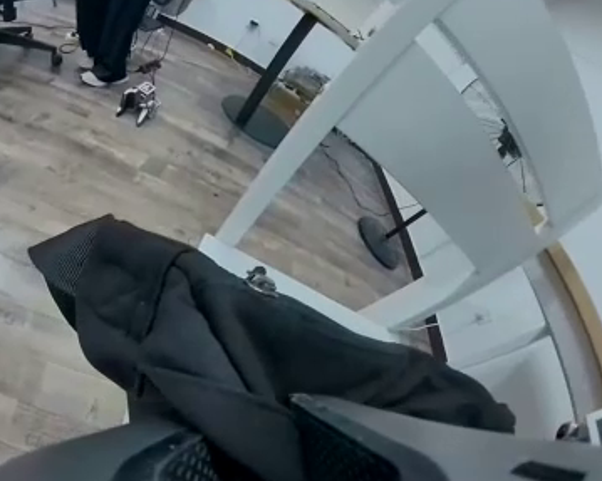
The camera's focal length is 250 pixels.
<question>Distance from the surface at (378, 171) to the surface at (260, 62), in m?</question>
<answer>About 1.660 m, straight-line.</answer>
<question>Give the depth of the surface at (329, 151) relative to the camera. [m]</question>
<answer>Its depth is about 2.177 m.</answer>
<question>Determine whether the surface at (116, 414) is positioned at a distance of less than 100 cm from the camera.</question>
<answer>yes</answer>
